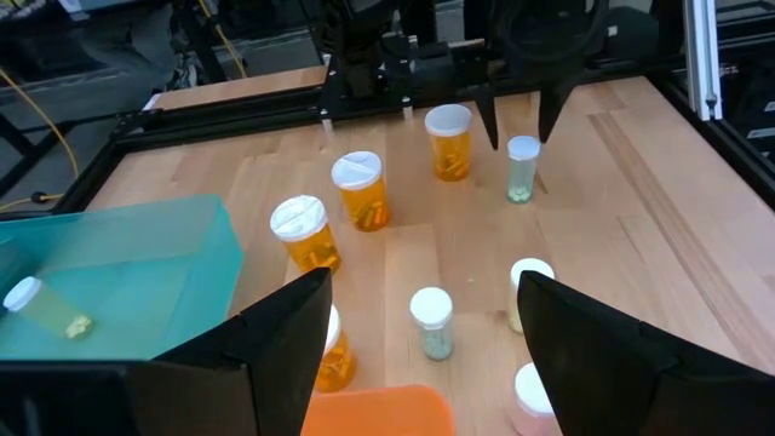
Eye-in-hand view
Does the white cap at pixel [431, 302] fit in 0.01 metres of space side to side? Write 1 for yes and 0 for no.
0

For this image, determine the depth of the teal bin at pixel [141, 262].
about 0.409 metres

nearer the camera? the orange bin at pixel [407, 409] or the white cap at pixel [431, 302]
the orange bin

